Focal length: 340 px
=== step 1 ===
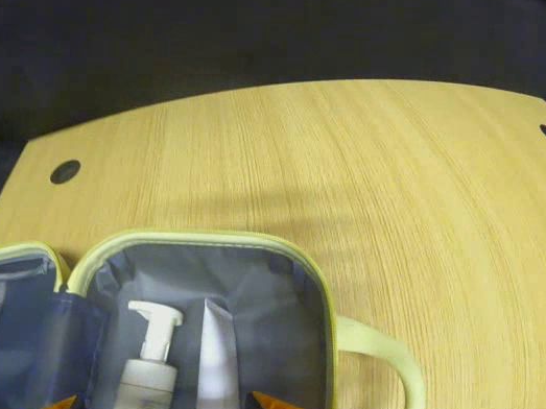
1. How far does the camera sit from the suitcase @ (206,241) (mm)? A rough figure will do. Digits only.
261
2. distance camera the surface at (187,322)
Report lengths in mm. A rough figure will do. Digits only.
259
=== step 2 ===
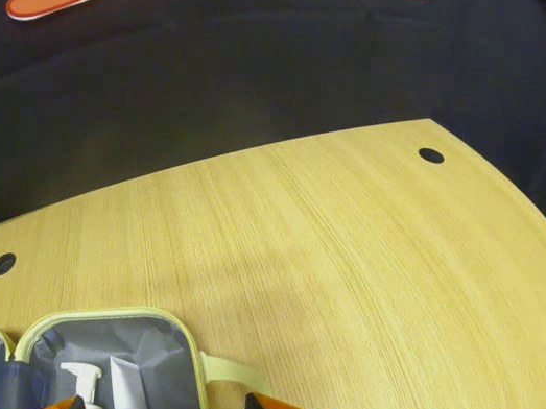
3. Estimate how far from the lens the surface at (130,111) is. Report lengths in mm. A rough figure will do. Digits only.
442
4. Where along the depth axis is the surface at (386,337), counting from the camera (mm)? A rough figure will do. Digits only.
372
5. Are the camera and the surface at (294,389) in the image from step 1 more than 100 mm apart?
yes
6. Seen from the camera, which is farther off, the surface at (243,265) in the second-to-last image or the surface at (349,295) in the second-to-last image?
surface at (349,295) in the second-to-last image
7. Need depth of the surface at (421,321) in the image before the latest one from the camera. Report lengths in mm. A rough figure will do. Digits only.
289
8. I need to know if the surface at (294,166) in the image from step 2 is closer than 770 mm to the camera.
yes
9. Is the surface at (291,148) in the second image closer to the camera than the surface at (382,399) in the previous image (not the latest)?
no
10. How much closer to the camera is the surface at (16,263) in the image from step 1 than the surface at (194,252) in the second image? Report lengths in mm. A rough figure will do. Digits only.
193
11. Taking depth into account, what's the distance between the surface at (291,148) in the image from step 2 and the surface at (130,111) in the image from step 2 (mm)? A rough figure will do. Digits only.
318
